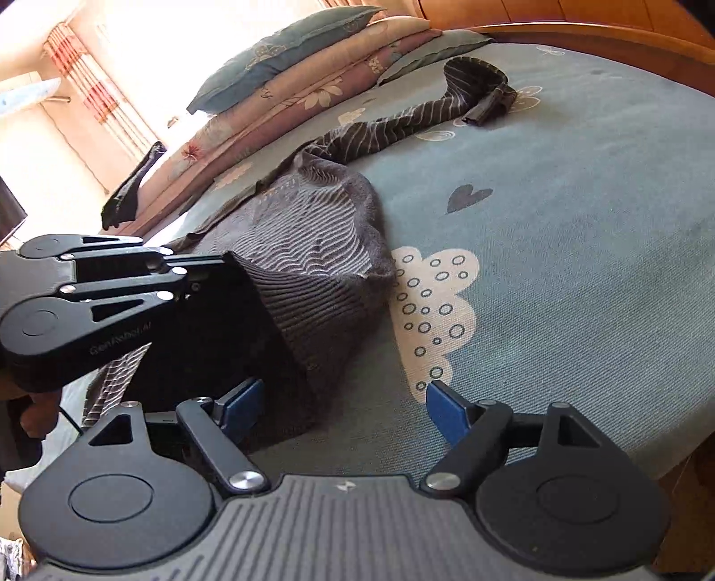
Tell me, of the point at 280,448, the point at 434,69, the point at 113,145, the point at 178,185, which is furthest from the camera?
the point at 113,145

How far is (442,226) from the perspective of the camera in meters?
0.249

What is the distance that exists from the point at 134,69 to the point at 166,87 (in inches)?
14.53

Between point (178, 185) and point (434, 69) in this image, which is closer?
point (434, 69)

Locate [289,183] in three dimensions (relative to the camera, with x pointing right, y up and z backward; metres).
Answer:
(-0.090, 0.196, -0.498)

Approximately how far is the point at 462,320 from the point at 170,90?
298.9cm

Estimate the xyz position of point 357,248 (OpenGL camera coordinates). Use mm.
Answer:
(9, 49, -276)

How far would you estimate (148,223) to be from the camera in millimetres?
1104

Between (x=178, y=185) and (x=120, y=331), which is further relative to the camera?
(x=178, y=185)

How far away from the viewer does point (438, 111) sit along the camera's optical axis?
395 millimetres

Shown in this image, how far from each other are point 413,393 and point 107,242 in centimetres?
20.0

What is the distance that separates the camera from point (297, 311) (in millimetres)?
177

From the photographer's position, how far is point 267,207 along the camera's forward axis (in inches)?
18.84

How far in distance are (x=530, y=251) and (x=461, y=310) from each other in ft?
0.200

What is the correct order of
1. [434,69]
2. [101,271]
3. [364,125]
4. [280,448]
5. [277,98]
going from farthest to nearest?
[277,98] → [434,69] → [364,125] → [280,448] → [101,271]

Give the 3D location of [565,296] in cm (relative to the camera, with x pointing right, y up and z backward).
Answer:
(12.2, 0.6, -15.6)

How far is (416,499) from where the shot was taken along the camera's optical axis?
0.052m

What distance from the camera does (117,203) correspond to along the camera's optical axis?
38.43 inches

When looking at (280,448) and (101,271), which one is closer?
(101,271)

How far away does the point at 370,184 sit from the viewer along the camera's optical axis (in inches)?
13.36

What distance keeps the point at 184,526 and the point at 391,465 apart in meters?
0.130

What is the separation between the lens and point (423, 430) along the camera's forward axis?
159 millimetres

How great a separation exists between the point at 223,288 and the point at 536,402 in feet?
0.568
